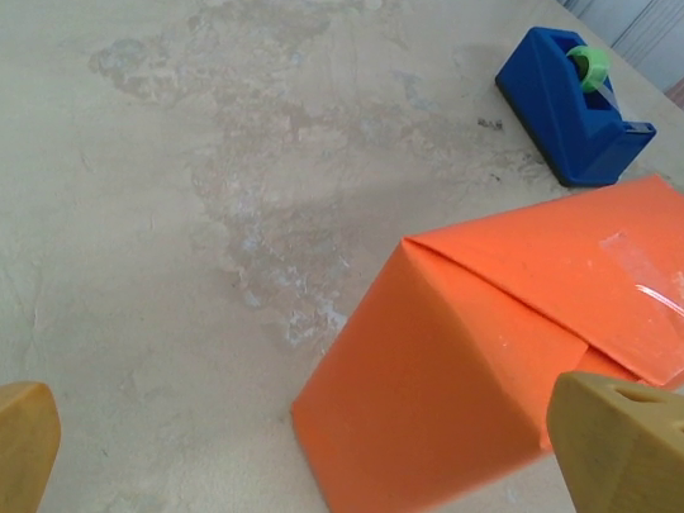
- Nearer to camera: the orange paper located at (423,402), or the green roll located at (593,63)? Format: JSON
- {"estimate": "orange paper"}
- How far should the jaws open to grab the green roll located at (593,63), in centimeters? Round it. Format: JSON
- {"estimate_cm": 3}
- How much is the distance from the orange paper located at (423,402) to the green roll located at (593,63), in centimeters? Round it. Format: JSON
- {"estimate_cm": 41}
